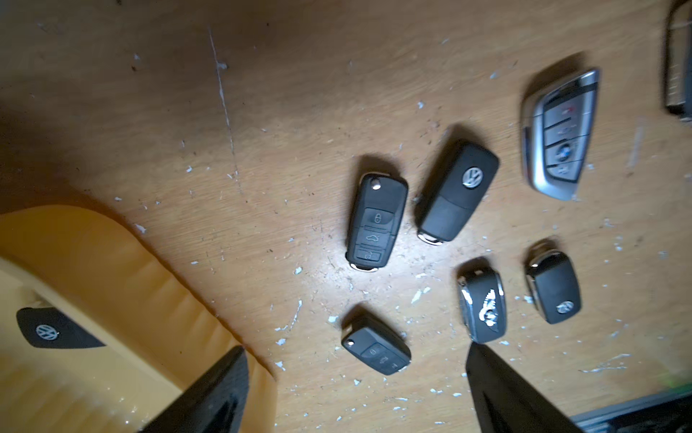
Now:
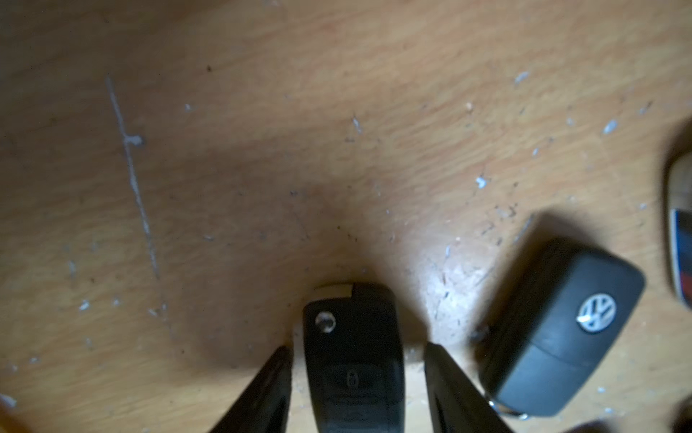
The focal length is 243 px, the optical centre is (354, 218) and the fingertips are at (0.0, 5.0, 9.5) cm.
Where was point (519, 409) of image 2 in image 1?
[434, 235]
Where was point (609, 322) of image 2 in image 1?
[478, 183]
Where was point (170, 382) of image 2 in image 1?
[238, 221]
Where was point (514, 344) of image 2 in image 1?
[431, 197]
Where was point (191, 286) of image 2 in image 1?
[252, 160]
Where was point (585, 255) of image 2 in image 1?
[470, 147]
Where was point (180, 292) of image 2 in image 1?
[246, 164]
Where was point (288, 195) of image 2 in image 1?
[311, 106]
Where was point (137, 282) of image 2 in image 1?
[221, 156]
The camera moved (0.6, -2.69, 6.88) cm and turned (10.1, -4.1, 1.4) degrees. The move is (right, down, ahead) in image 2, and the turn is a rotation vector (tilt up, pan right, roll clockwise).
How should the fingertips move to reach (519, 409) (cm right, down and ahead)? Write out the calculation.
Match in image 1: (434, 235)
Lens distortion: small
With the camera's turn undone = (434, 235) rotated by (-10.1, 4.1, -1.4) degrees = (457, 278)
Disparity in y = 278 - 409 = -131 px
Pixels from centre = 278 - 218 = 60 px
Depth = (focal length · move down - pixels from centre · move ahead) / disparity = (243 · (-2.69) - 60 · 6.88) / (-131) = (-653.67 - 412.8) / (-131) = -1066.47 / (-131) = 8.1 cm
Right of the camera ≈ 5.6 cm
Down from the camera ≈ 5.9 cm
From the fingertips = (right, down, depth) - fingertips = (5.6, 5.9, 8.1) - (0.0, 5.0, 9.5) = (5.6, 0.9, -1.4) cm
Between the fingers? no
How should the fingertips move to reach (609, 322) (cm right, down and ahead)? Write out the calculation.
Match in image 1: (478, 183)
Lens distortion: small
With the camera's turn undone = (478, 183) rotated by (-10.1, 4.1, -1.4) degrees = (499, 222)
Disparity in x = 499 - 609 = -110 px
Pixels from centre = 499 - 354 = 145 px
Depth = (focal length · move right - pixels from centre · move ahead) / disparity = (243 · 0.6 - 145 · 6.88) / (-110) = (145.8 - 997.6) / (-110) = -851.8 / (-110) = 7.7 cm
Right of the camera ≈ 8.1 cm
Down from the camera ≈ 3.1 cm
From the fingertips = (right, down, depth) - fingertips = (8.1, 3.1, 7.7) - (0.0, 5.0, 9.5) = (8.1, -1.9, -1.8) cm
Between the fingers? no
